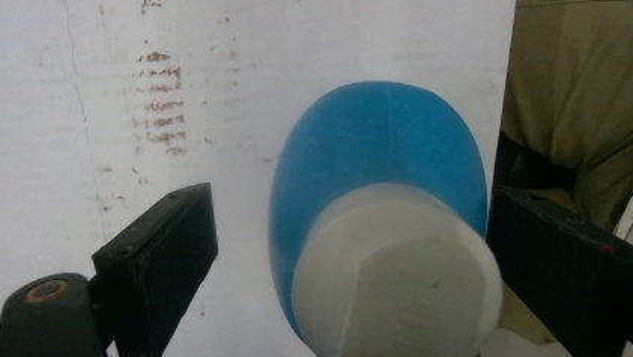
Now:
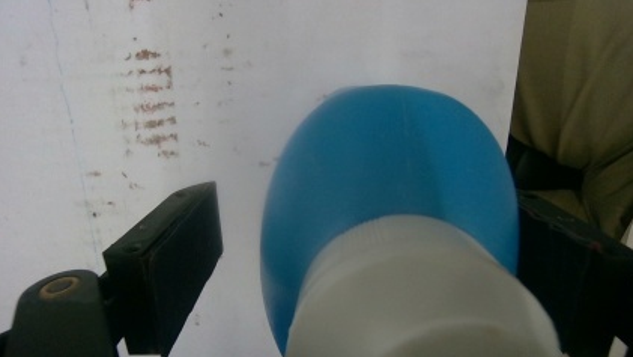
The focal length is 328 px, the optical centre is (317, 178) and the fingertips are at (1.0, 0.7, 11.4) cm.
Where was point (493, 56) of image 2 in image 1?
[484, 59]
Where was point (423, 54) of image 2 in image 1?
[417, 57]
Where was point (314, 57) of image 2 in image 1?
[315, 60]
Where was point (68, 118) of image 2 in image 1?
[82, 116]
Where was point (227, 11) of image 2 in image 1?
[234, 16]
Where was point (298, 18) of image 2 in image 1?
[300, 23]
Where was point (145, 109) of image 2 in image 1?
[154, 108]
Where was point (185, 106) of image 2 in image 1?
[193, 105]
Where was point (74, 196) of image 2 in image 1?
[86, 191]
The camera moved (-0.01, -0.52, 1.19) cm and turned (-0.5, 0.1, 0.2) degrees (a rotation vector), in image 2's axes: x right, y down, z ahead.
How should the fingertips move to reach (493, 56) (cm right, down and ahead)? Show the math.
Same point in image 1: (484, 59)
Lens distortion: small
Without the rotation = (484, 59) rotated by (0.5, -0.1, -0.2) degrees = (483, 55)
Disparity in x = 483 - 493 = -10 px
Pixels from centre = 483 - 317 = 166 px
Depth = (focal length * move right - pixels from centre * move ahead) / disparity = (328 * (-0.01) - 166 * 1.19) / (-10) = (-3.28 - 197.54) / (-10) = -200.82 / (-10) = 20.1 cm
Right of the camera ≈ 10.9 cm
Down from the camera ≈ -7.6 cm
Offset = (right, down, depth) - fingertips = (10.9, -7.6, 20.1) - (1.0, 0.7, 11.4) = (9.9, -8.3, 8.7) cm
Would closing now pinch that exact spot? no
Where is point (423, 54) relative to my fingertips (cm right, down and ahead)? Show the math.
Same point in image 1: (417, 57)
Lens distortion: small
Without the rotation = (417, 57) rotated by (0.5, -0.1, -0.2) degrees = (416, 53)
Disparity in x = 416 - 423 = -7 px, too small to triangulate
Depth ≈ 20.8 cm
Right of the camera = (x - centre x) * depth / focal length = (423 - 317) * 20.8 / 328 = 6.7 cm
Down from the camera = (y - centre y) * depth / focal length = (54 - 178) * 20.8 / 328 = -7.9 cm
Offset = (right, down, depth) - fingertips = (6.7, -7.9, 20.8) - (1.0, 0.7, 11.4) = (5.7, -8.6, 9.4) cm
Would closing now pinch that exact spot? no
